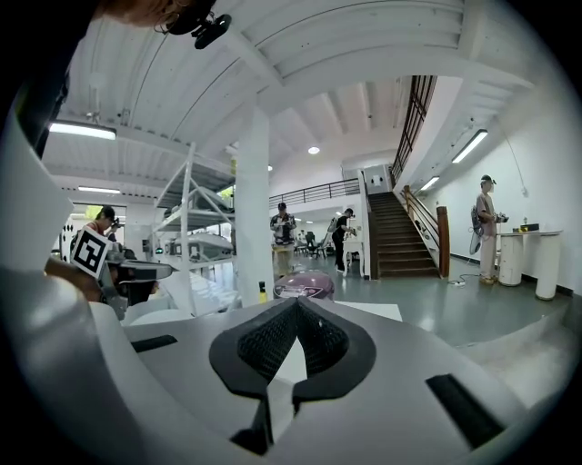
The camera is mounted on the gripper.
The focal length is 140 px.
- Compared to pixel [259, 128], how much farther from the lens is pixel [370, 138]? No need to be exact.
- It's 4.6 m deeper.
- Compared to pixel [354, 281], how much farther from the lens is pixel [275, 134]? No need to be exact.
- It's 3.7 m deeper.
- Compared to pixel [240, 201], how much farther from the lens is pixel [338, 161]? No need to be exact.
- It's 5.6 m deeper.
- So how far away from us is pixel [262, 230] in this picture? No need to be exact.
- It's about 1.2 m away.
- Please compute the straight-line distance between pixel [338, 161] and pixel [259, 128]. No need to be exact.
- Best guess: 6.7 m.
